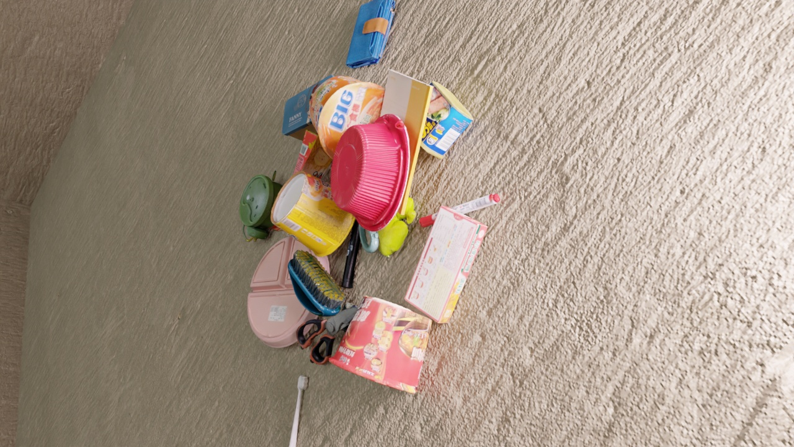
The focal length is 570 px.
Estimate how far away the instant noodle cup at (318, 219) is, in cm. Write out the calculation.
Edges: (280, 190), (346, 237)
Real size across the view ≈ 14.9 cm
Size in pixels = √((346 - 280)² + (237 - 190)²) = 81 px
Distance = focal length · real size / size in pixels = 570 · 14.9 / 81 = 104.9 cm
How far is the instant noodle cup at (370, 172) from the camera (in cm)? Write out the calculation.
Edges: (386, 114), (369, 230)
Real size across the view ≈ 18.7 cm
Size in pixels = √((386 - 369)² + (230 - 114)²) = 117 px
Distance = focal length · real size / size in pixels = 570 · 18.7 / 117 = 91.1 cm
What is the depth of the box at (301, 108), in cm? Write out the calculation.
Edges: (319, 80), (301, 139)
Real size across the view ≈ 12.7 cm
Size in pixels = √((319 - 301)² + (139 - 80)²) = 62 px
Distance = focal length · real size / size in pixels = 570 · 12.7 / 62 = 116.8 cm
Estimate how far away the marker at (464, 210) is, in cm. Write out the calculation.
Edges: (419, 223), (500, 197)
Real size across the view ≈ 12.8 cm
Size in pixels = √((500 - 419)² + (223 - 197)²) = 85 px
Distance = focal length · real size / size in pixels = 570 · 12.8 / 85 = 85.8 cm
